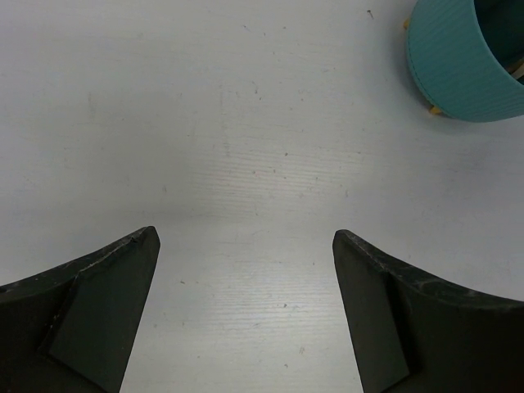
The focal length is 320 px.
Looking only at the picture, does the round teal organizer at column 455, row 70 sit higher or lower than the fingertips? The round teal organizer at column 455, row 70 is higher in the picture.
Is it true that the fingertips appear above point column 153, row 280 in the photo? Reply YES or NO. YES.
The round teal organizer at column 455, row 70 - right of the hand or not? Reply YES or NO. YES
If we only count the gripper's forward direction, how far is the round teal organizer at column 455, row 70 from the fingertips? 15.8cm from the fingertips.
